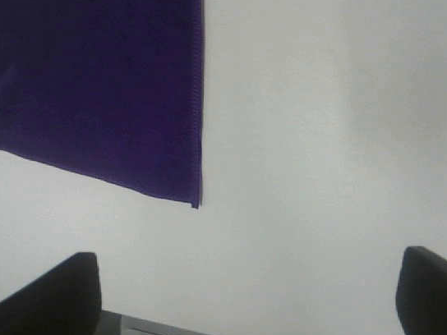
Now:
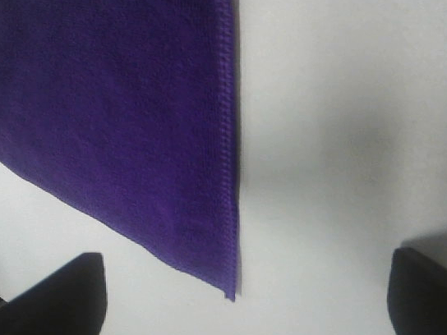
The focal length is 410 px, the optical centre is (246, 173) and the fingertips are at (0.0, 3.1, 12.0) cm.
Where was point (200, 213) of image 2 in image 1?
[176, 149]
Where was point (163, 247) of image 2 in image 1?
[149, 184]
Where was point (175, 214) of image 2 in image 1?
[161, 155]
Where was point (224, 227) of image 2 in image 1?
[192, 157]
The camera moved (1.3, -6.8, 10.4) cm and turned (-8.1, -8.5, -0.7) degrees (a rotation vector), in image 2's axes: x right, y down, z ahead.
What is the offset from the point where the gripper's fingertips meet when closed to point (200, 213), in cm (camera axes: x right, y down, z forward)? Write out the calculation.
Same point in image 1: (176, 149)
Lens distortion: small
Without the rotation = (176, 149) rotated by (8.1, 8.5, 0.7) degrees = (238, 90)
Disparity in y = 90 - 213 = -123 px
Pixels from centre = 90 - 173 = -83 px
Depth = (focal length × move down - pixels from centre × move ahead) / disparity = (410 × (-6.8) - (-83) × 10.4) / (-123) = (-2788 - (-863.2)) / (-123) = -1924.8 / (-123) = 15.6 cm
Right of the camera = (x - centre x) × depth / focal length = (200 - 246) × 15.6 / 410 = -1.8 cm
Down from the camera = (y - centre y) × depth / focal length = (213 - 173) × 15.6 / 410 = 1.5 cm
From the fingertips = (right, down, depth) - fingertips = (-1.8, 1.5, 15.6) - (0.0, 3.1, 12.0) = (-1.8, -1.6, 3.6) cm
Between the fingers? no
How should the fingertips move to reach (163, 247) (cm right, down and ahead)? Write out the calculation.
Same point in image 1: (149, 184)
Lens distortion: small
Without the rotation = (149, 184) rotated by (8.1, 8.5, 0.7) degrees = (211, 125)
Disparity in y = 125 - 247 = -122 px
Pixels from centre = 125 - 173 = -48 px
Depth = (focal length × move down - pixels from centre × move ahead) / disparity = (410 × (-6.8) - (-48) × 10.4) / (-122) = (-2788 - (-499.2)) / (-122) = -2288.8 / (-122) = 18.8 cm
Right of the camera = (x - centre x) × depth / focal length = (163 - 246) × 18.8 / 410 = -3.8 cm
Down from the camera = (y - centre y) × depth / focal length = (247 - 173) × 18.8 / 410 = 3.4 cm
From the fingertips = (right, down, depth) - fingertips = (-3.8, 3.4, 18.8) - (0.0, 3.1, 12.0) = (-3.8, 0.3, 6.8) cm
Between the fingers? no
